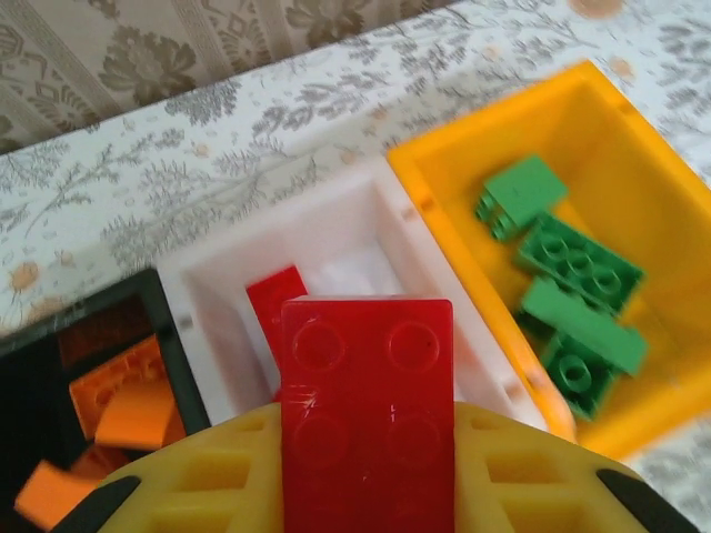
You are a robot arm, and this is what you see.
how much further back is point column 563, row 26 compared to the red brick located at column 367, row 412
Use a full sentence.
The depth offset of point column 563, row 26 relative to the red brick located at column 367, row 412 is 25.5 cm.
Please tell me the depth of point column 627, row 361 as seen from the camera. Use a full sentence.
Looking through the camera, point column 627, row 361 is about 21.3 cm away.
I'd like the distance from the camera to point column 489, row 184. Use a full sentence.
The picture puts point column 489, row 184 at a depth of 25.1 cm.
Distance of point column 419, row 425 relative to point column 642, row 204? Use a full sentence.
The distance of point column 642, row 204 from point column 419, row 425 is about 21.4 cm.
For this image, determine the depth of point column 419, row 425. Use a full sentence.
The depth of point column 419, row 425 is 7.0 cm.
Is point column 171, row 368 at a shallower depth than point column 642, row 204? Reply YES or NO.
YES
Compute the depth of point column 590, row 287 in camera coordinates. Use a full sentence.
Measured from the camera, point column 590, row 287 is 23.8 cm away.
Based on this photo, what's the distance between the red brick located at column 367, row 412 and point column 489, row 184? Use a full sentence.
The red brick located at column 367, row 412 and point column 489, row 184 sit about 20.8 cm from each other.
